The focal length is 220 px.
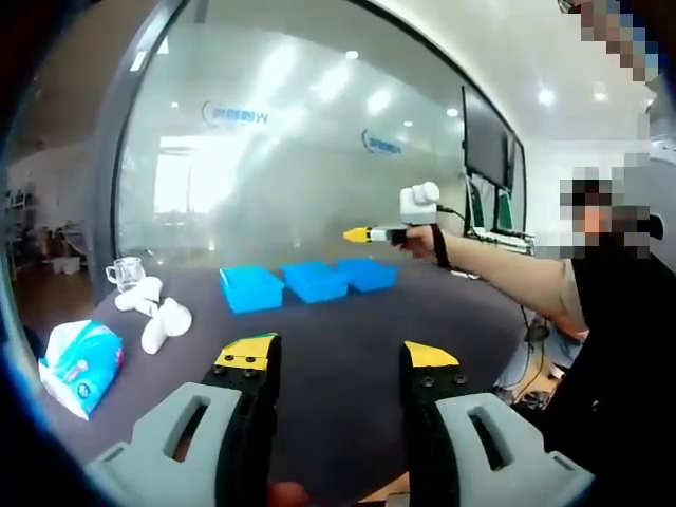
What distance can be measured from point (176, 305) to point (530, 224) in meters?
3.738

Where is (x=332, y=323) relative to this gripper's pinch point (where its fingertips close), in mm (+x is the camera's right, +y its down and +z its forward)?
(-21, 99, 298)

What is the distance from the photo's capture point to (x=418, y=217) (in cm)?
38.5

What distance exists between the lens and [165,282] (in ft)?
1.757

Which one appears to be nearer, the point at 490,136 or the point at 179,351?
the point at 179,351

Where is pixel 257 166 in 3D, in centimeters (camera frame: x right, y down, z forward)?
(-28.7, -26.7, 66.9)

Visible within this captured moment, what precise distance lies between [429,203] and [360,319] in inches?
10.44

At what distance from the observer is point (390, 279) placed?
63.5 cm

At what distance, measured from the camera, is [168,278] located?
55.6 centimetres

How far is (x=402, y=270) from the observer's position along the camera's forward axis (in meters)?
0.895

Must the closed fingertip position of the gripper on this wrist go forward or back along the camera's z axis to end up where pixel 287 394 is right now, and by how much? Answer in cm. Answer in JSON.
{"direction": "forward", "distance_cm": 9.6}

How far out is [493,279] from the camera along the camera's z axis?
336 millimetres

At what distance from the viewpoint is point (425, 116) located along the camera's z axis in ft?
3.435

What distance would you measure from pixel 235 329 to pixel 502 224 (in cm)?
158.2

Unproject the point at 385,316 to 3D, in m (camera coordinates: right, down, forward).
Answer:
(0.088, 0.149, 0.464)

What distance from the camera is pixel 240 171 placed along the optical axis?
25.29 inches

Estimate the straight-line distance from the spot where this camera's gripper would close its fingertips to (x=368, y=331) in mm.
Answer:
296

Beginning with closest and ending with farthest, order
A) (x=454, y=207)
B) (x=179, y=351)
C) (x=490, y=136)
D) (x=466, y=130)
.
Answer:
(x=179, y=351) → (x=466, y=130) → (x=490, y=136) → (x=454, y=207)

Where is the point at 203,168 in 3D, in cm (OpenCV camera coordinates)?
(-44.3, -24.8, 57.4)

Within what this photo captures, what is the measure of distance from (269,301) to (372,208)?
2.052 feet

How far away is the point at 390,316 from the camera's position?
46.5 centimetres

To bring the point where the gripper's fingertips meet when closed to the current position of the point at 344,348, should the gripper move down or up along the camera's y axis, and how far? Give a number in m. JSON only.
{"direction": "down", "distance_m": 0.112}

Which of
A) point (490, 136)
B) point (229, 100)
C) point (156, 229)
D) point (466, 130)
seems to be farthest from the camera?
point (490, 136)

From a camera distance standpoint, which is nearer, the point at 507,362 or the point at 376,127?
the point at 507,362

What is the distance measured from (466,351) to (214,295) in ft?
1.909

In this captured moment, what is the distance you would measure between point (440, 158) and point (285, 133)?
0.903 meters

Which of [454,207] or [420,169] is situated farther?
[454,207]
